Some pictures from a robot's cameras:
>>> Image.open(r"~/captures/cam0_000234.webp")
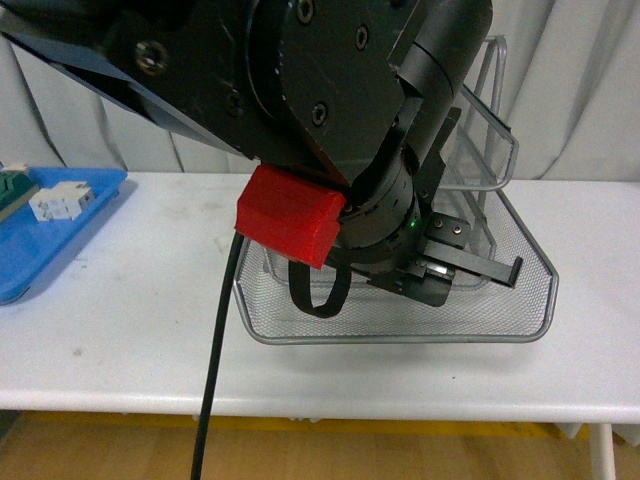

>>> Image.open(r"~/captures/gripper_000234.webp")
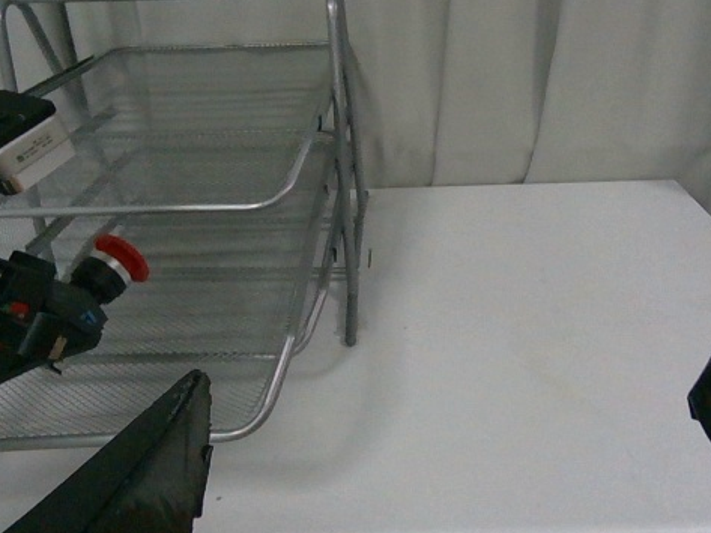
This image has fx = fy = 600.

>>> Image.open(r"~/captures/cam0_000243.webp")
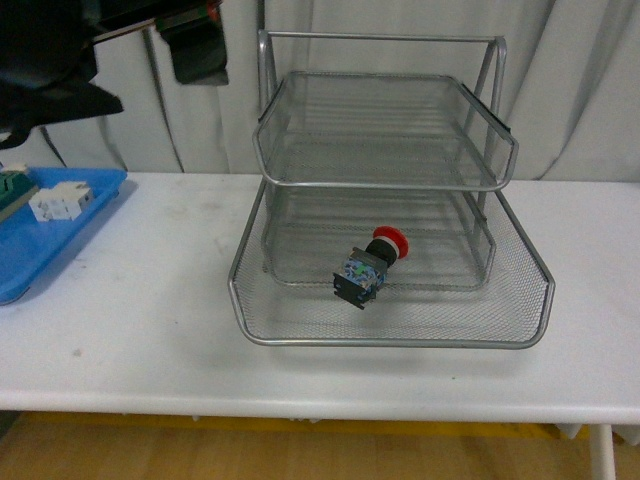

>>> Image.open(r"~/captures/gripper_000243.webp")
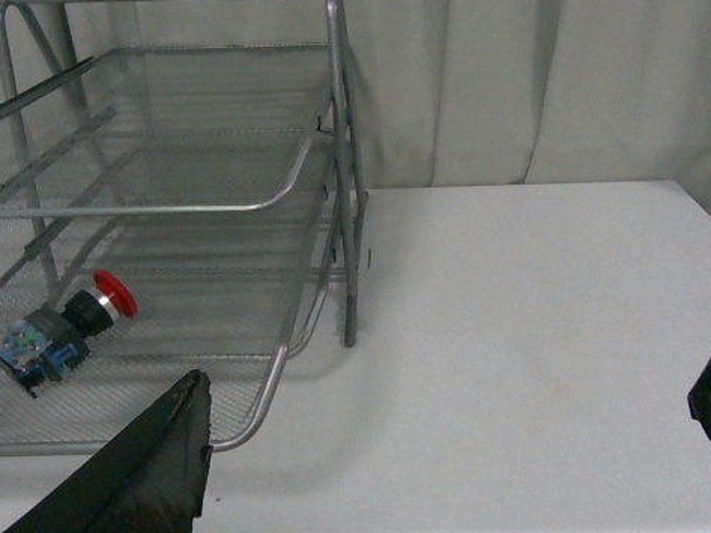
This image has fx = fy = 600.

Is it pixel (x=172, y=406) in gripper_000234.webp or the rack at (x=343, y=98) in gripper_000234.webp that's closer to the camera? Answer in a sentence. Between pixel (x=172, y=406) in gripper_000234.webp and the rack at (x=343, y=98) in gripper_000234.webp, the one that comes first in depth is pixel (x=172, y=406) in gripper_000234.webp.
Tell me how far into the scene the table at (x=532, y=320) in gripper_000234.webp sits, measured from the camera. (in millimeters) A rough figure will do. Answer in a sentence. The camera is separated from the table at (x=532, y=320) in gripper_000234.webp by 517 millimetres.
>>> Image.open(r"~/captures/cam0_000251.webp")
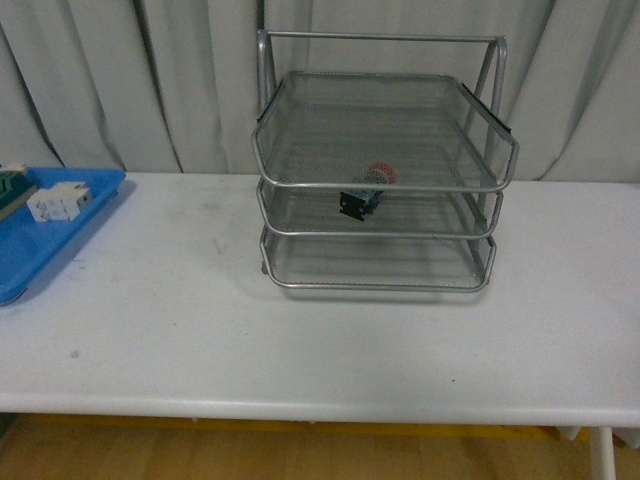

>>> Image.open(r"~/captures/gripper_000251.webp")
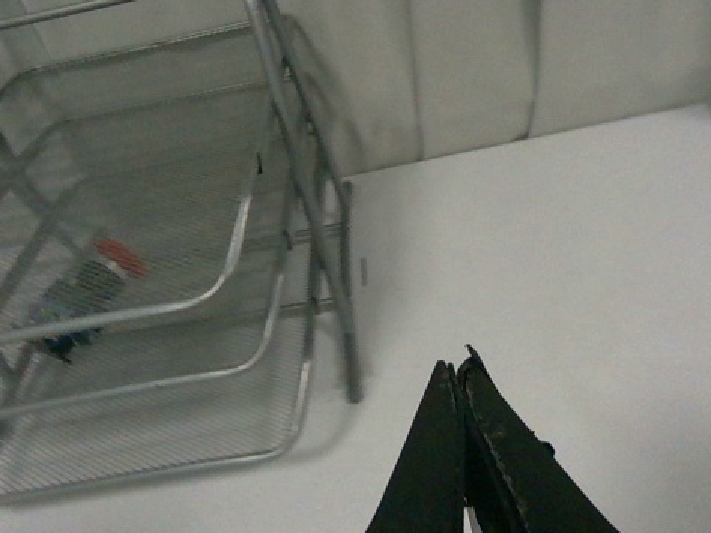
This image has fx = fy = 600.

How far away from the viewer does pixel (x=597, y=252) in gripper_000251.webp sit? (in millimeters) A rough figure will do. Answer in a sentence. From where the picture was taken, pixel (x=597, y=252) in gripper_000251.webp is about 513 millimetres away.
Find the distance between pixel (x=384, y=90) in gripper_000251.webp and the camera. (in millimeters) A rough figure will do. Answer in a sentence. The z-distance from the camera to pixel (x=384, y=90) in gripper_000251.webp is 568 millimetres.
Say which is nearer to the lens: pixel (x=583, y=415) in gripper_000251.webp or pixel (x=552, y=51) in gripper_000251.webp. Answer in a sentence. Of pixel (x=583, y=415) in gripper_000251.webp and pixel (x=552, y=51) in gripper_000251.webp, the shallower in depth is pixel (x=583, y=415) in gripper_000251.webp.
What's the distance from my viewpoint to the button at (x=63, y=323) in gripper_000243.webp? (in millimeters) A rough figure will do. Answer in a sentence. The scene depth at the button at (x=63, y=323) in gripper_000243.webp is 354 millimetres.
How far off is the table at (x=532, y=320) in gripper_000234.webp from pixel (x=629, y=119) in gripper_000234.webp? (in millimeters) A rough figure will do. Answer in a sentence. The distance separating pixel (x=629, y=119) in gripper_000234.webp and the table at (x=532, y=320) in gripper_000234.webp is roughly 300 millimetres.
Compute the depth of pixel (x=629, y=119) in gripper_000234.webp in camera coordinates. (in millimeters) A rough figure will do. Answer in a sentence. Pixel (x=629, y=119) in gripper_000234.webp sits 657 millimetres from the camera.
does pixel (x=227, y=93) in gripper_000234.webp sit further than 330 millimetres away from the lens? Yes.
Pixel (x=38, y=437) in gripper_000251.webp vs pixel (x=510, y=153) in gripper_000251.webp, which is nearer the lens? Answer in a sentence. Comparing pixel (x=38, y=437) in gripper_000251.webp with pixel (x=510, y=153) in gripper_000251.webp, the nearer to the camera is pixel (x=38, y=437) in gripper_000251.webp.
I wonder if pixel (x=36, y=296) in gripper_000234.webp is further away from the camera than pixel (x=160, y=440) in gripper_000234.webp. Yes.
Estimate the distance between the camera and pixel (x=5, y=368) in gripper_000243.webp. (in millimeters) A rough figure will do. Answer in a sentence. From where the picture was taken, pixel (x=5, y=368) in gripper_000243.webp is about 346 millimetres away.
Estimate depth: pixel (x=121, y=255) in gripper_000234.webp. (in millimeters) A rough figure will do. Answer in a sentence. From where the picture was taken, pixel (x=121, y=255) in gripper_000234.webp is about 339 millimetres away.
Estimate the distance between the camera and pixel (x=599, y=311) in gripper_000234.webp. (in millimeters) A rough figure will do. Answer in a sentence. The range from the camera to pixel (x=599, y=311) in gripper_000234.webp is 521 millimetres.
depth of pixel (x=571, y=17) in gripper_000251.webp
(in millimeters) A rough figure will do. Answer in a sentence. The depth of pixel (x=571, y=17) in gripper_000251.webp is 518 millimetres.
